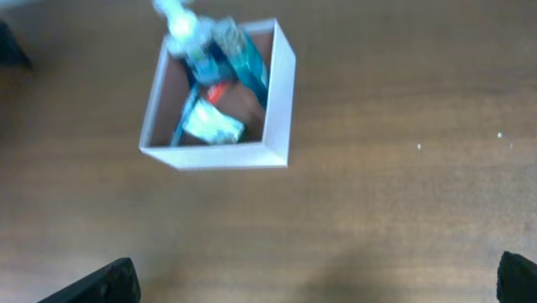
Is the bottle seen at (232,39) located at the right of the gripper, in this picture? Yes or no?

No.

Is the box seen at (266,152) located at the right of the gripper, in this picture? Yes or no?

No.

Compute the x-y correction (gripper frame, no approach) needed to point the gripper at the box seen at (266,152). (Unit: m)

Left: 0.054 m, down: 0.125 m.

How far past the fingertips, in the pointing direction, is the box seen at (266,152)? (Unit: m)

Approximately 0.351 m.

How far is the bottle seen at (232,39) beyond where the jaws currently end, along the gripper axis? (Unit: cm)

Approximately 35.7 cm.

